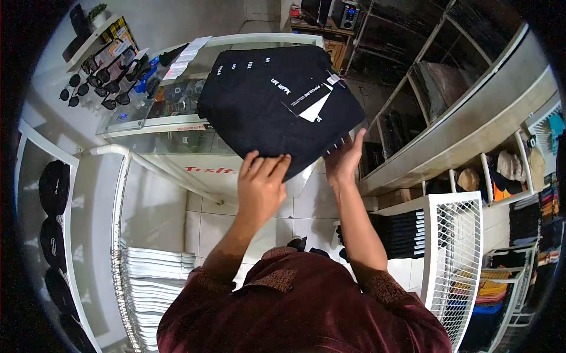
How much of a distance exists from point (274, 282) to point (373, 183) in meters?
1.229

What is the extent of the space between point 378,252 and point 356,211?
4.40 inches

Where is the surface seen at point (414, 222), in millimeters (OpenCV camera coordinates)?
(495, 192, 608)

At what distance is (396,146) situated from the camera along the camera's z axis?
103.3cm

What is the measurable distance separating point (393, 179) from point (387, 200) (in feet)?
1.204

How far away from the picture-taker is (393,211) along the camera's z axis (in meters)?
0.641

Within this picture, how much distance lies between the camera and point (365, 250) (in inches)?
13.46

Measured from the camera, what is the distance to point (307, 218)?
4.830ft

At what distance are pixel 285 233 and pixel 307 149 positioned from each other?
3.748 feet

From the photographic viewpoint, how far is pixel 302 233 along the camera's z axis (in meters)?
1.428

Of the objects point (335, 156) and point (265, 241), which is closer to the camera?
point (335, 156)

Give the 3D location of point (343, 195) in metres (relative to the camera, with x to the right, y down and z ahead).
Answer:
(0.103, 0.042, 0.360)

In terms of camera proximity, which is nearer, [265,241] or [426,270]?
[426,270]

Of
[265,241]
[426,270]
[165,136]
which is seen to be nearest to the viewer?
[426,270]

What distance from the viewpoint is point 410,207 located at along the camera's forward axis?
1.793 ft

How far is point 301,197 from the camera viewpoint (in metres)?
1.491

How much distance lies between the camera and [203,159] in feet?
2.607

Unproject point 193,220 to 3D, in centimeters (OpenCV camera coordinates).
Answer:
(-84.3, 38.1, 134.1)

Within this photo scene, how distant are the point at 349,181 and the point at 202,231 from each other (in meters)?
1.378

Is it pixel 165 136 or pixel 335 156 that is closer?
pixel 335 156

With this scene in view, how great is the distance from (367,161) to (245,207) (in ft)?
4.598

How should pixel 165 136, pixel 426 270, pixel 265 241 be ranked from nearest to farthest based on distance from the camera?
pixel 426 270
pixel 165 136
pixel 265 241

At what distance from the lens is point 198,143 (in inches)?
25.04
